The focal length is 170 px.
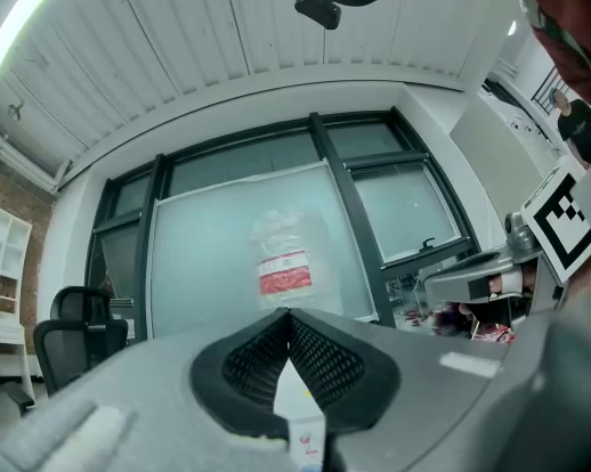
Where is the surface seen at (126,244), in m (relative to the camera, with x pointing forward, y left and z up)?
(1.240, 1.632, -0.107)

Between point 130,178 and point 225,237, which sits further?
point 130,178

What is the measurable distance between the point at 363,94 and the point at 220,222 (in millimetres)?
1772

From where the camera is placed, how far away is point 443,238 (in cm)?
111.0

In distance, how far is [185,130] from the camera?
129.6 centimetres

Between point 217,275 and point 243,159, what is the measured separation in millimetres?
1109

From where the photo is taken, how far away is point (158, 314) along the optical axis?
40.86 inches

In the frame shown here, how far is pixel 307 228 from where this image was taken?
1.674ft

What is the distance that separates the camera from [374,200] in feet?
4.006

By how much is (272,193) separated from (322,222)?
2.720 ft

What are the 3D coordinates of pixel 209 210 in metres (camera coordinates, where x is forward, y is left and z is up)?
(1.274, 0.691, 0.203)

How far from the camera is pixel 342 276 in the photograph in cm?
108.8

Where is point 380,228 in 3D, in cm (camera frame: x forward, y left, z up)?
(115.3, -59.9, 4.8)

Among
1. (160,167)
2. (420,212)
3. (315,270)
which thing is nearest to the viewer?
(315,270)

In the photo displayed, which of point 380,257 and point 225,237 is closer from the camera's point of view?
point 380,257

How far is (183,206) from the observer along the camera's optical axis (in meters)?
1.299

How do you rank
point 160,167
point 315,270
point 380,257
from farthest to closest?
1. point 160,167
2. point 380,257
3. point 315,270

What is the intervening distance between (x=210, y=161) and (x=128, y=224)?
1.038m

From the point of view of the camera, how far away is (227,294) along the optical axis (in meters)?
1.087

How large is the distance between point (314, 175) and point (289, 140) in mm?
571

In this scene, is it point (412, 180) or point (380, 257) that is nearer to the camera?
point (380, 257)

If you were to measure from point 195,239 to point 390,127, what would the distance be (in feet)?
7.349

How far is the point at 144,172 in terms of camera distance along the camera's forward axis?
149.9 cm
